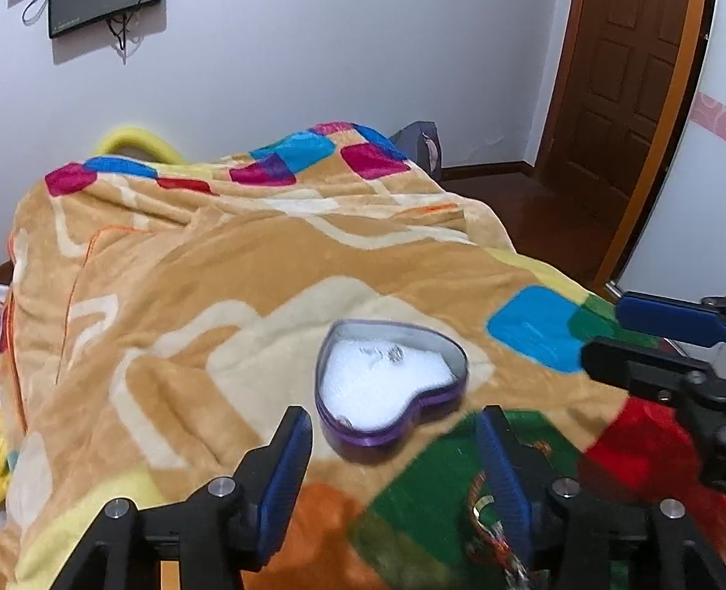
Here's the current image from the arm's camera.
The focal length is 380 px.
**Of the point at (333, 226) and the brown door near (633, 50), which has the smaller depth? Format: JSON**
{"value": "point at (333, 226)"}

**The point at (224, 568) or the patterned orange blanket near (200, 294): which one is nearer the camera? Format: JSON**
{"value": "point at (224, 568)"}

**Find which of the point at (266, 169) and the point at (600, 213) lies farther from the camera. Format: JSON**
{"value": "point at (600, 213)"}

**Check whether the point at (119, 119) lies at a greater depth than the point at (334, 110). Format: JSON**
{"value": false}

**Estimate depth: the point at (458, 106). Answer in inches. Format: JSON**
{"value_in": 64.2}

